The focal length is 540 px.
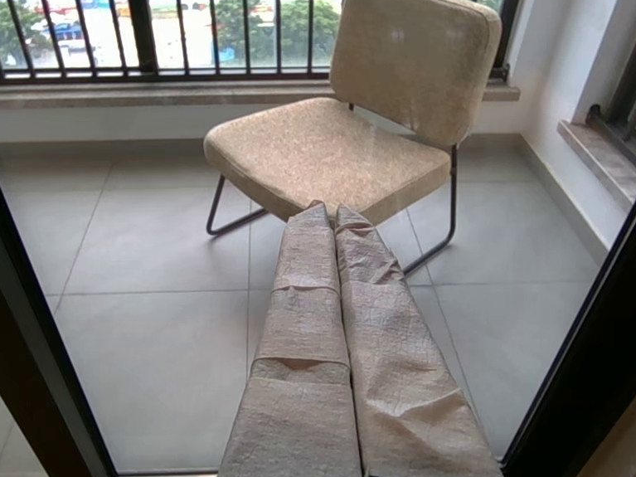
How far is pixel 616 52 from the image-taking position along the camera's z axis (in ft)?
5.940

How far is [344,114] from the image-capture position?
1.812 meters

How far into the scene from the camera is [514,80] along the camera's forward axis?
2.231 metres

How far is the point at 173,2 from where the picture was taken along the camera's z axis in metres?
2.010

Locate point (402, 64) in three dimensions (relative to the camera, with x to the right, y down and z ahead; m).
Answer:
(0.253, -0.514, 1.638)

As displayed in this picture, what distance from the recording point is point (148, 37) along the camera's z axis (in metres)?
2.104

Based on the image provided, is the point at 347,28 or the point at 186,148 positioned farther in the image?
the point at 186,148

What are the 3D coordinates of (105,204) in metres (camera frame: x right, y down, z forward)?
(-0.800, -0.124, 1.997)

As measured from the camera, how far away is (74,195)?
80.11 inches

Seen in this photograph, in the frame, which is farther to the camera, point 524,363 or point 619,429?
point 524,363

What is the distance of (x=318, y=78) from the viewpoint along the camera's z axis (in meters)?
2.193

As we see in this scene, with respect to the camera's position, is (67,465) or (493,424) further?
(493,424)

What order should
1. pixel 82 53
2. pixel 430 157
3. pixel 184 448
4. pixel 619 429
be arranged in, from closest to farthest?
1. pixel 619 429
2. pixel 184 448
3. pixel 430 157
4. pixel 82 53

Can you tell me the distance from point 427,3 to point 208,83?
0.994m

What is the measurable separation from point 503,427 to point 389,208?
61.8cm

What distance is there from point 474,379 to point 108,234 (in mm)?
1296

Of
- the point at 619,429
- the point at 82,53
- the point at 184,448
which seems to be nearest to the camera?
the point at 619,429

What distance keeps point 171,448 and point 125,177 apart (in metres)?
1.213

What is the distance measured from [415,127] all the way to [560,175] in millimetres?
692

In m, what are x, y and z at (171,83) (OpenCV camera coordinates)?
(-0.591, -0.622, 2.169)

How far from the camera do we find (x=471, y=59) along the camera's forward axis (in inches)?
57.94

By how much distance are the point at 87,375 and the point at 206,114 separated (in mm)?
1186

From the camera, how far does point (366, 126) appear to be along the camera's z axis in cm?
176.0
